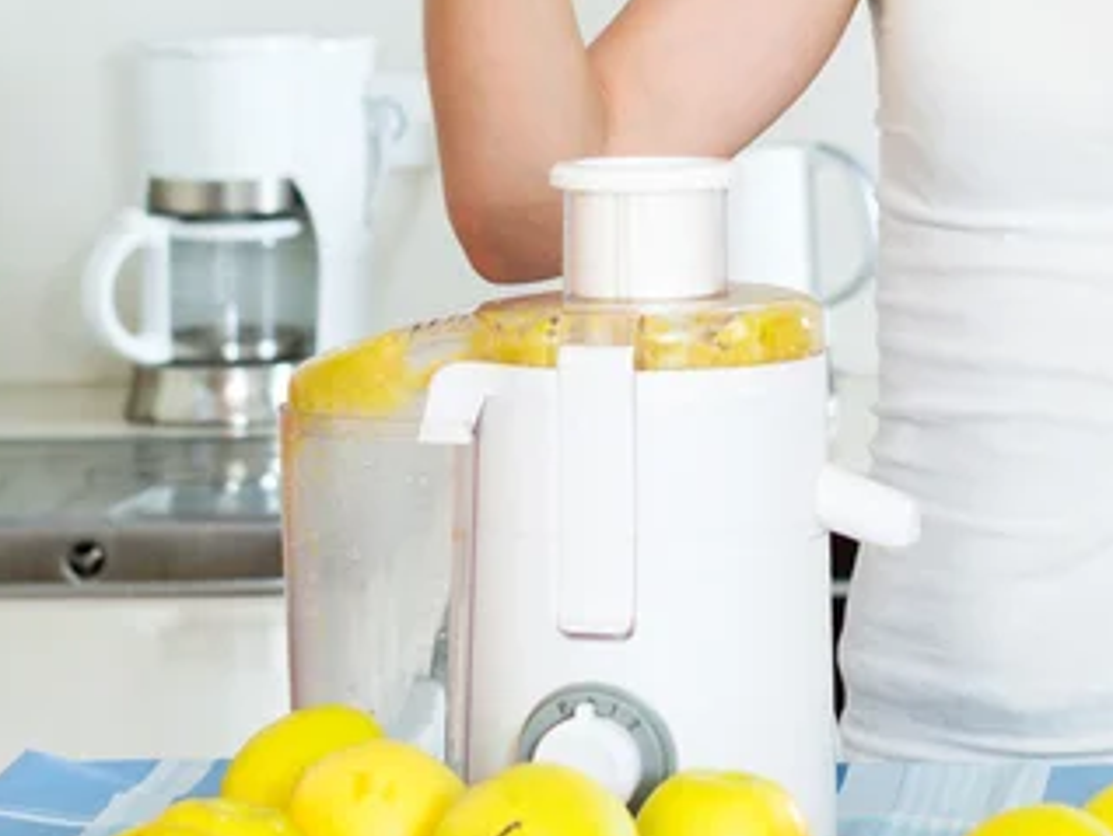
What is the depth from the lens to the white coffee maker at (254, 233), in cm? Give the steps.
Edges: (251, 37), (251, 432)
True size across the line of sight: about 34.9 cm
Size in the image = 432 - 37 = 395 px
Focal length: about 3060 px
Distance from the camera = focal length * true size / size in the image = 3060 * 34.9 / 395 = 270.4 cm
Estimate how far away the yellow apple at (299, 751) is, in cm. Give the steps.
Edges: (228, 800), (353, 707)
True size across the line of sight: about 5.1 cm
Size in the image = sqrt((353 - 228)^2 + (800 - 707)^2) = 156 px
Distance from the camera = focal length * true size / size in the image = 3060 * 5.1 / 156 = 100.0 cm
